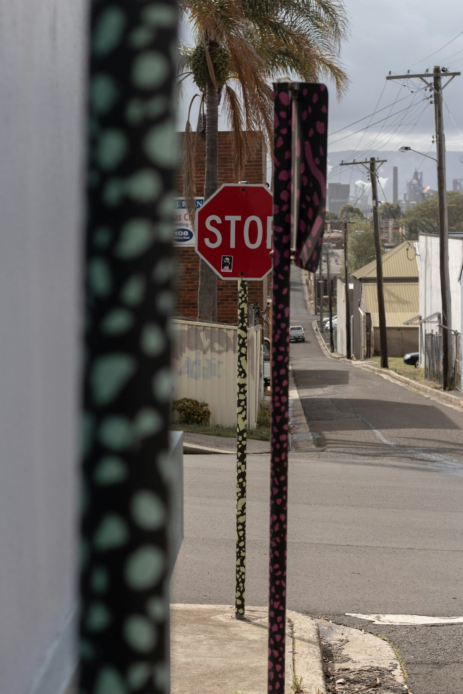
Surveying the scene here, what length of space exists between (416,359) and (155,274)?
45.1 metres

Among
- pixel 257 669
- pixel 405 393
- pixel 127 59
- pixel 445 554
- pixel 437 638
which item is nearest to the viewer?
pixel 127 59

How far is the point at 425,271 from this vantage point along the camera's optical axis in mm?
40125

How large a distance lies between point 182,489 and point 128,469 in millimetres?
1599

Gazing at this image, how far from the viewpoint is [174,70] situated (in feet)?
1.65

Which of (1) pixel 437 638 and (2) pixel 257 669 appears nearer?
(2) pixel 257 669

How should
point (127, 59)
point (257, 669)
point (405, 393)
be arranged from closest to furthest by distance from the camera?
point (127, 59) → point (257, 669) → point (405, 393)

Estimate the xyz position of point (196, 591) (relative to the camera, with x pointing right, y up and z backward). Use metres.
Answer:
(-0.27, -1.86, -5.79)

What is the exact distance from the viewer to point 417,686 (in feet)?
14.1

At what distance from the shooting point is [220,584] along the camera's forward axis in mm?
5938

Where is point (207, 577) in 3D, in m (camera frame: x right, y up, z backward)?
(-0.19, -1.86, -6.12)

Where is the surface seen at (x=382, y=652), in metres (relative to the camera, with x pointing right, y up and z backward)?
(0.95, -1.91, -4.75)

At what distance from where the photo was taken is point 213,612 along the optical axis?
16.7ft

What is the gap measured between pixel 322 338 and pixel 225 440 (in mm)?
65664

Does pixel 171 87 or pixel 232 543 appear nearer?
pixel 171 87

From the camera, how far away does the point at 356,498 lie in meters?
9.58

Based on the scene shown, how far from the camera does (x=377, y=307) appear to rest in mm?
58375

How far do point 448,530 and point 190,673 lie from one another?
458 centimetres

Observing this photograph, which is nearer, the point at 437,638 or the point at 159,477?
the point at 159,477

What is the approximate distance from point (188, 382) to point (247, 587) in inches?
402

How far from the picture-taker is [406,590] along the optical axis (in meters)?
5.95

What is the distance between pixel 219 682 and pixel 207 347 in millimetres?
12087

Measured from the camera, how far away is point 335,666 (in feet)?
15.2
